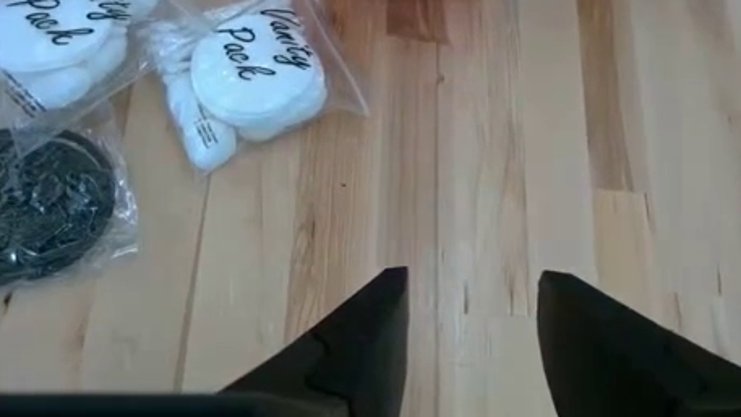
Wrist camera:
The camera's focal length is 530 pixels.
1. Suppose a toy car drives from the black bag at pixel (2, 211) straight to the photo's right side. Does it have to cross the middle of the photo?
Yes.
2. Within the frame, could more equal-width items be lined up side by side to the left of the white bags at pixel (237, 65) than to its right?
No.
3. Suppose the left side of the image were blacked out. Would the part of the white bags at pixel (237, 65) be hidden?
Yes.
